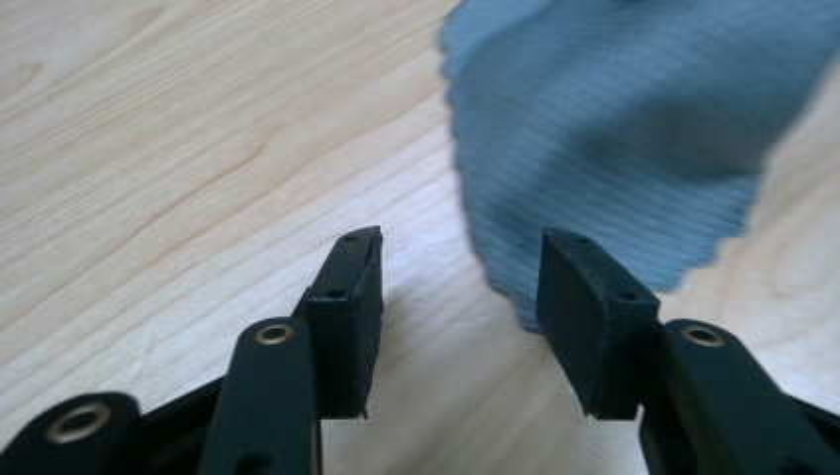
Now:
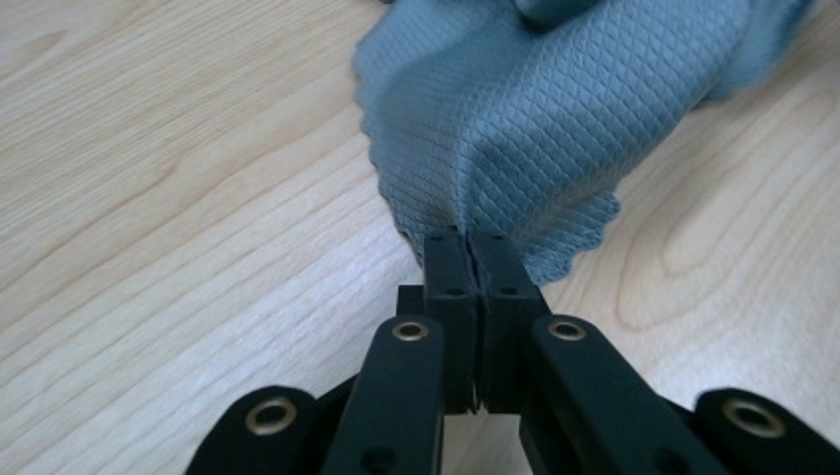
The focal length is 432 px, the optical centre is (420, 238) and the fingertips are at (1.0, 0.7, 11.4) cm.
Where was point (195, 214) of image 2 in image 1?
[284, 194]
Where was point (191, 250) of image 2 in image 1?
[280, 228]
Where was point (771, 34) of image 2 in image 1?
out of view
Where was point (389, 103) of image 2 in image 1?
[476, 74]
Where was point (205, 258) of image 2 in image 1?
[293, 237]
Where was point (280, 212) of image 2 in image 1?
[366, 198]
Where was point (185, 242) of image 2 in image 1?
[274, 220]
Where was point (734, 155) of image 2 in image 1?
out of view
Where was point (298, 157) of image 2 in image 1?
[385, 143]
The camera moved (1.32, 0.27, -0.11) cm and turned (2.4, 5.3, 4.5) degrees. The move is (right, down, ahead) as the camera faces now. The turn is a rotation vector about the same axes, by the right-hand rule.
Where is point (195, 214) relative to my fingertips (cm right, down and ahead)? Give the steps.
Match in image 1: (284, 194)
Lens distortion: small
With the camera's turn undone = (284, 194) rotated by (-2.4, -5.3, -4.5) degrees = (237, 224)
Disparity in x = 237 - 195 = 42 px
Pixels from centre = 237 - 420 = -183 px
Depth = (focal length * move right - pixels from centre * move ahead) / disparity = (432 * 1.32 - (-183) * (-0.11)) / 42 = (570.24 - 20.13) / 42 = 550.11 / 42 = 13.1 cm
Right of the camera = (x - centre x) * depth / focal length = (195 - 420) * 13.1 / 432 = -6.8 cm
Down from the camera = (y - centre y) * depth / focal length = (214 - 238) * 13.1 / 432 = -0.7 cm
Offset = (right, down, depth) - fingertips = (-6.8, -0.7, 13.1) - (1.0, 0.7, 11.4) = (-7.8, -1.4, 1.7) cm
Between the fingers? no
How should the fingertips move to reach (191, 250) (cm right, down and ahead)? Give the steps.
Match in image 1: (280, 228)
Lens distortion: small
With the camera's turn undone = (280, 228) rotated by (-2.4, -5.3, -4.5) degrees = (235, 259)
Disparity in x = 235 - 191 = 44 px
Pixels from centre = 235 - 420 = -185 px
Depth = (focal length * move right - pixels from centre * move ahead) / disparity = (432 * 1.32 - (-185) * (-0.11)) / 44 = (570.24 - 20.35) / 44 = 549.89 / 44 = 12.5 cm
Right of the camera = (x - centre x) * depth / focal length = (191 - 420) * 12.5 / 432 = -6.6 cm
Down from the camera = (y - centre y) * depth / focal length = (250 - 238) * 12.5 / 432 = 0.3 cm
Offset = (right, down, depth) - fingertips = (-6.6, 0.3, 12.5) - (1.0, 0.7, 11.4) = (-7.6, -0.4, 1.1) cm
Between the fingers? no
